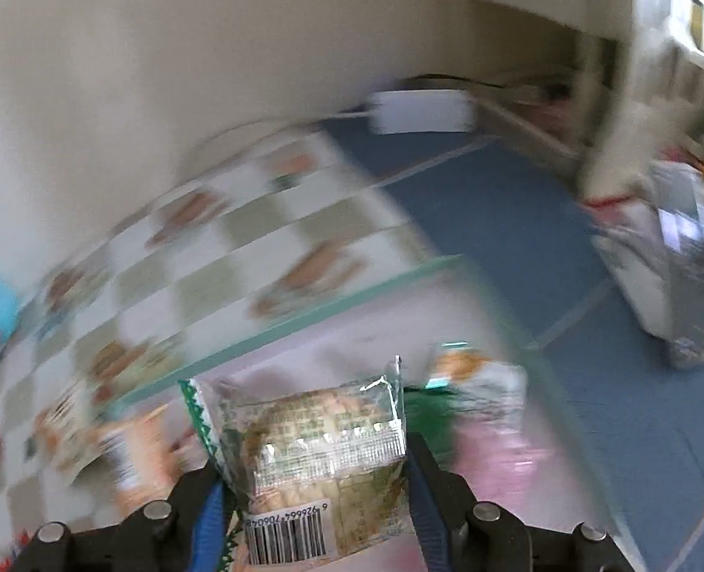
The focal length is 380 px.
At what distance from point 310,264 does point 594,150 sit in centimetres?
31.7

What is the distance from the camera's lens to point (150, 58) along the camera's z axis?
1.048ft

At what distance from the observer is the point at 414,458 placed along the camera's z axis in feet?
0.310

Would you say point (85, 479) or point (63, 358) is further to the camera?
point (63, 358)

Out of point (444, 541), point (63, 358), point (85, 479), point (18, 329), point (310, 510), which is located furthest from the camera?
point (18, 329)

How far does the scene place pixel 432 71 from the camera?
0.500 m

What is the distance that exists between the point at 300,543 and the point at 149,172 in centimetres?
45.8

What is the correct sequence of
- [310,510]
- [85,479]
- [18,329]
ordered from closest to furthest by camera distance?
1. [310,510]
2. [85,479]
3. [18,329]

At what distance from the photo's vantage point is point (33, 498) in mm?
216

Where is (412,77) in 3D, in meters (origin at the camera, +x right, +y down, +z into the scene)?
(0.094, -0.313, 0.497)

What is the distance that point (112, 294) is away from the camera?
0.349m

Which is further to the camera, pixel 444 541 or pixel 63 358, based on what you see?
pixel 63 358

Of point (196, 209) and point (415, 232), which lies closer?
point (415, 232)

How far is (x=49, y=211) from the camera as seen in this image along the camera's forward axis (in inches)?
13.93

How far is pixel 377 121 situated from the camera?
17.42 inches

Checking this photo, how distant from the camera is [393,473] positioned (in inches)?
3.86

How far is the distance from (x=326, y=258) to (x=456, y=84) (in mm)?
360

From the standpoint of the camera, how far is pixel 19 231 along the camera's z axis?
13.35 inches

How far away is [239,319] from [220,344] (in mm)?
27

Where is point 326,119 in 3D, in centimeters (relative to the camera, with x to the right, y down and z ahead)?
(-3.1, -22.9, 47.9)

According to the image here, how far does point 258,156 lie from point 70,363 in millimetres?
322

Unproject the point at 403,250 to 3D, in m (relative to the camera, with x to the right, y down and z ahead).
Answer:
(0.045, -0.031, 0.328)

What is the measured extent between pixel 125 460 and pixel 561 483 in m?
0.285
